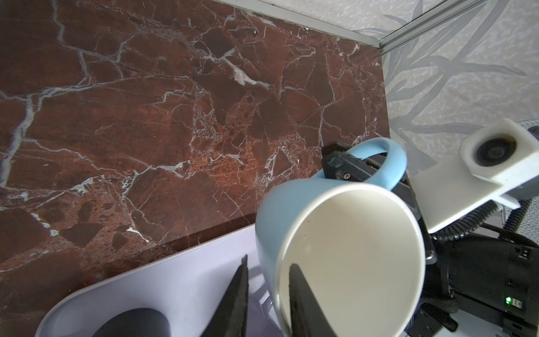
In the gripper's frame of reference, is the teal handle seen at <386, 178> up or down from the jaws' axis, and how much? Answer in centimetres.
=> Shift 3.5 cm up.
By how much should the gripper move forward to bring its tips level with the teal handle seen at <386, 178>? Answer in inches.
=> I'd say 1.2 in.
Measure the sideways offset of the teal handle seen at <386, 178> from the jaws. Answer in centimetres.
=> My estimate is 6.6 cm right.
